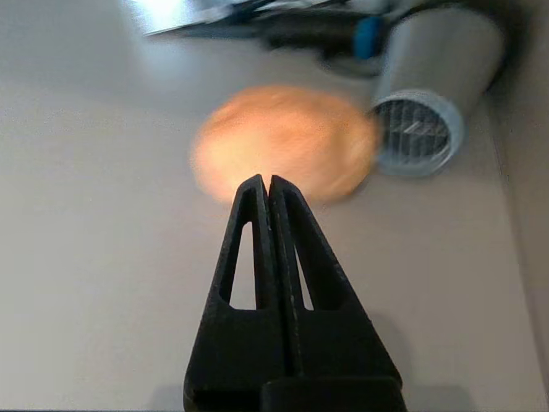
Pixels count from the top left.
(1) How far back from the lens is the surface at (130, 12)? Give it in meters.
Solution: 0.386 meters, roughly.
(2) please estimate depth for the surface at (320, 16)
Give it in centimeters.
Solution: 33.8 centimeters or so.
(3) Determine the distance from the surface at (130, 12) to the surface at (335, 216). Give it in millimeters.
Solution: About 314 millimeters apart.
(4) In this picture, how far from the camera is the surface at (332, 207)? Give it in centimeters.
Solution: 23.0 centimeters.
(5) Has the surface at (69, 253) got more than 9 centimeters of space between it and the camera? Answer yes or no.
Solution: Yes.
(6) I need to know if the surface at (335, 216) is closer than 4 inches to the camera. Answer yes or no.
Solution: No.
